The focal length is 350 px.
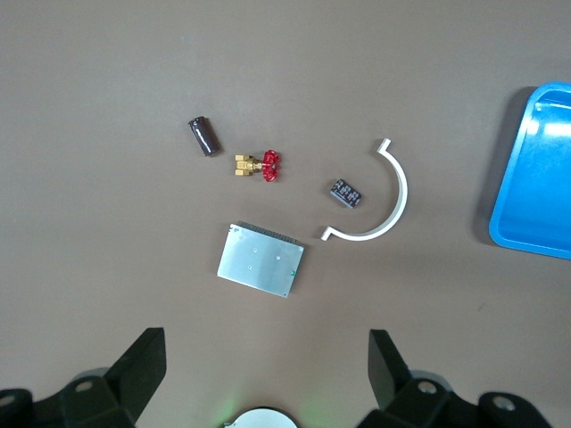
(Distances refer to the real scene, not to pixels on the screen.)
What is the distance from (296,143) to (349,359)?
0.42m

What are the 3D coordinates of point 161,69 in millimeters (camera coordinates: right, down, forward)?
(-211, -249, 575)

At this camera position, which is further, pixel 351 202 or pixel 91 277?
pixel 91 277

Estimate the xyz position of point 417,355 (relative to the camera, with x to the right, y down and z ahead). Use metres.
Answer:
(0.247, 0.262, 0.654)

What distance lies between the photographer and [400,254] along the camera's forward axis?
616mm

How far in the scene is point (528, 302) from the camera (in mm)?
620

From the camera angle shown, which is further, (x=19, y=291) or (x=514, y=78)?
(x=19, y=291)

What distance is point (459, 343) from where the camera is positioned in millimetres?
644

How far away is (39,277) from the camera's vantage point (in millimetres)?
666

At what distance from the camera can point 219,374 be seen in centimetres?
68.8

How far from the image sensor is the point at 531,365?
644 millimetres

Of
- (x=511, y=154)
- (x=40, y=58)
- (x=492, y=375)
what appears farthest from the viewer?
(x=492, y=375)

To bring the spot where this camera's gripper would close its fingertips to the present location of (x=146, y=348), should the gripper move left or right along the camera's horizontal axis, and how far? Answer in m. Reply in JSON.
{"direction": "left", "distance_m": 0.044}

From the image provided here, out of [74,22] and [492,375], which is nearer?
[74,22]

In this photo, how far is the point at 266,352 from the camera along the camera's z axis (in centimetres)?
67.2

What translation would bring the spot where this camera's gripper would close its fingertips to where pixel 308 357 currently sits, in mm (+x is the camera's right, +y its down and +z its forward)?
(49, 208, 504)

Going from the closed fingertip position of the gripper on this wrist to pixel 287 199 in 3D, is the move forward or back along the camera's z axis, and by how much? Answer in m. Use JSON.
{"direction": "forward", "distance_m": 0.444}

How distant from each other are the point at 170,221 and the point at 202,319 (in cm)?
19.9

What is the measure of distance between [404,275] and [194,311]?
0.40 metres

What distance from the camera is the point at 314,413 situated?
0.69 metres

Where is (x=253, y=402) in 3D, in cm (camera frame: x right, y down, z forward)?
(-7.0, 37.5, 69.7)

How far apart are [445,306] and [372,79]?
1.383 ft

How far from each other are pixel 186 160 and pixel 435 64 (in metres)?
0.44

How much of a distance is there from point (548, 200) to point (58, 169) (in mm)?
858

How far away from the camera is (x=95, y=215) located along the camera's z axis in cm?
63.4

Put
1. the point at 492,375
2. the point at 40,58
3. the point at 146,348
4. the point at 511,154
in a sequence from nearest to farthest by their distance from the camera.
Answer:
1. the point at 146,348
2. the point at 511,154
3. the point at 40,58
4. the point at 492,375

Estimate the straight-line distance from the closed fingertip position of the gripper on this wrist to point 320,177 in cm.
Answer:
45.7
